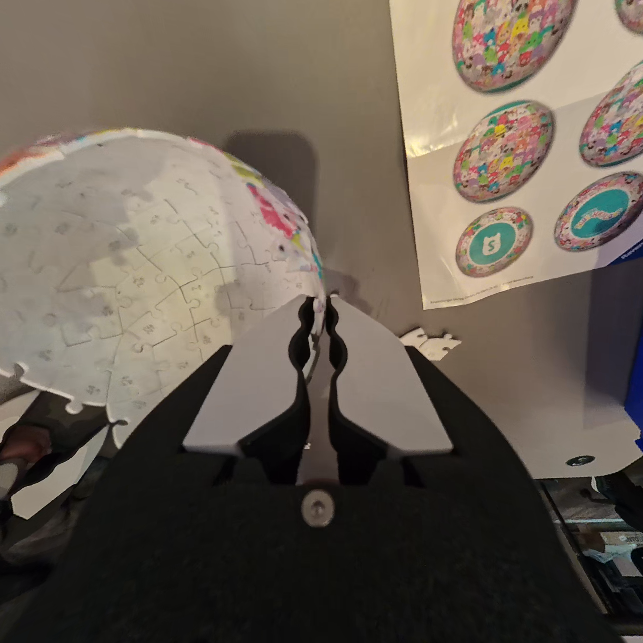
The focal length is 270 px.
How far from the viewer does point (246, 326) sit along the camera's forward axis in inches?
6.61

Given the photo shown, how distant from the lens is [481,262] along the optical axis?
179 mm

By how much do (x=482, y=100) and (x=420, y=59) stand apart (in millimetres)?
34

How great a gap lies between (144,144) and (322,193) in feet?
0.30

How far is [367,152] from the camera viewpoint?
0.454 feet

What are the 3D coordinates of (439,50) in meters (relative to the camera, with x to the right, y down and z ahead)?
(0.050, -0.115, 0.114)

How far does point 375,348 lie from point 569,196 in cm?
15.6

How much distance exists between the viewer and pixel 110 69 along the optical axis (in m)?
0.12

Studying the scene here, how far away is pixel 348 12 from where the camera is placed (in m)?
0.11

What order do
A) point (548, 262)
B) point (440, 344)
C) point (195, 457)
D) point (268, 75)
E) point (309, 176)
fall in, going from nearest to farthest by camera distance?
point (195, 457), point (268, 75), point (309, 176), point (548, 262), point (440, 344)

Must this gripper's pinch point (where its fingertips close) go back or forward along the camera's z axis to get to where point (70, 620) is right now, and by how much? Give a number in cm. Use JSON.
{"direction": "back", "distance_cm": 10.6}

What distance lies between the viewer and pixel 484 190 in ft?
0.49

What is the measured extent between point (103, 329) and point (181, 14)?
0.14 m

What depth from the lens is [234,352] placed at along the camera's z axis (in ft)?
0.30

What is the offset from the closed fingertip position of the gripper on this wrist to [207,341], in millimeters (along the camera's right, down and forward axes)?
(-69, 22, 20)

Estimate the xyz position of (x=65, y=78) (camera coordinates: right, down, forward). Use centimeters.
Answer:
(-11.3, -10.7, 11.9)

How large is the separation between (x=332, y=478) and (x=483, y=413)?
413mm

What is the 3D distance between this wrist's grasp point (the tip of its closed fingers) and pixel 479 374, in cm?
19.7

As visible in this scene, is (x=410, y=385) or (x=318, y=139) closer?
(x=410, y=385)

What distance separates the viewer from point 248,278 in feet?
0.52

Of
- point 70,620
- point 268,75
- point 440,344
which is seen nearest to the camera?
point 70,620

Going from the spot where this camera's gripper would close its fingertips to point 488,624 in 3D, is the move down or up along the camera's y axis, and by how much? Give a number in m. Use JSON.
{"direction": "down", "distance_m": 0.052}

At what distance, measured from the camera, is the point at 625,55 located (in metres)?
0.11

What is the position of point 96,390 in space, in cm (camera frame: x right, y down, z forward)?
(-10.2, 3.1, 12.3)

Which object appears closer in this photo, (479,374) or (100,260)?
(100,260)

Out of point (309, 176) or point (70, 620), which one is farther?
point (309, 176)

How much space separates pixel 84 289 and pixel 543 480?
310.6 centimetres
